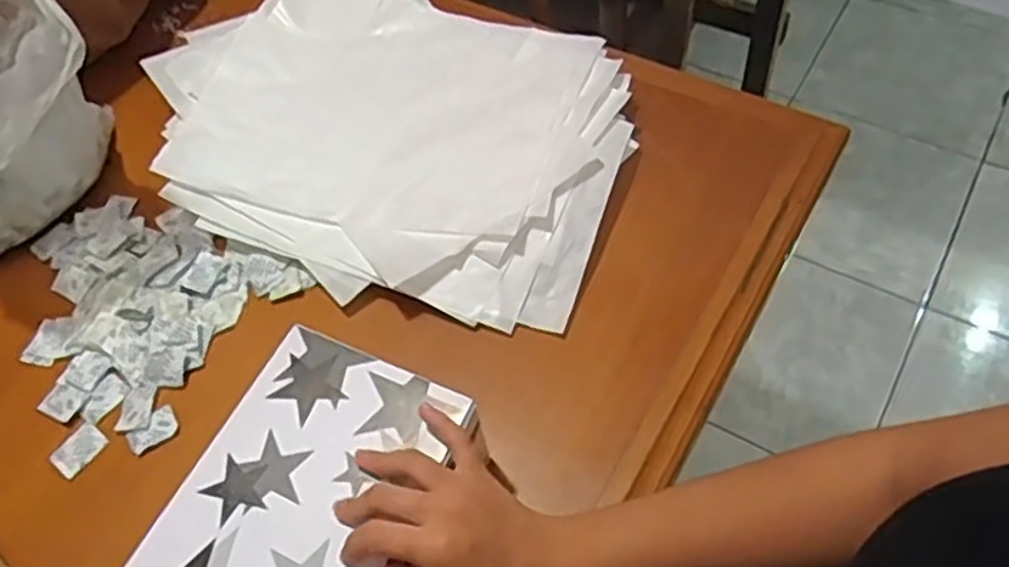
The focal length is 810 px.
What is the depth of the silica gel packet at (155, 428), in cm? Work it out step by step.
Edge pixels: (127, 443), (176, 416)
Actual size ≈ 4.4 cm
Apparent size = √((176 − 127)² + (443 − 416)²) = 56 px
Depth = focal length × actual size ÷ apparent size = 810 × 4.4 ÷ 56 = 63.6 cm
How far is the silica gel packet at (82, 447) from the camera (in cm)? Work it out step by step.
Edge pixels: (57, 470), (99, 429)
Actual size ≈ 4.6 cm
Apparent size = √((99 − 57)² + (470 − 429)²) = 59 px
Depth = focal length × actual size ÷ apparent size = 810 × 4.6 ÷ 59 = 63.2 cm
